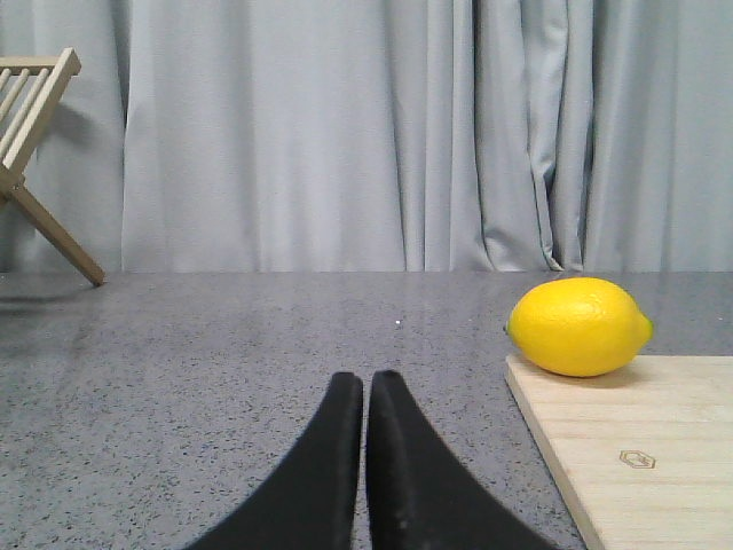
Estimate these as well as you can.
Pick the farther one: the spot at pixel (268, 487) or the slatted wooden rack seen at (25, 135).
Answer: the slatted wooden rack seen at (25, 135)
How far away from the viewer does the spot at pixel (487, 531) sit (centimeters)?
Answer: 6.3 centimeters
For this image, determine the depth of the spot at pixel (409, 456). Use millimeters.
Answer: 79 millimeters
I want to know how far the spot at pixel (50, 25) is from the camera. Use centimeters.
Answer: 67.8 centimeters
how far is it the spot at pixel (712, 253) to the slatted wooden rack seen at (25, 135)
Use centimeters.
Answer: 82.6 centimeters
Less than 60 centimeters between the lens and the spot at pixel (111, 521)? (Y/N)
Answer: Y
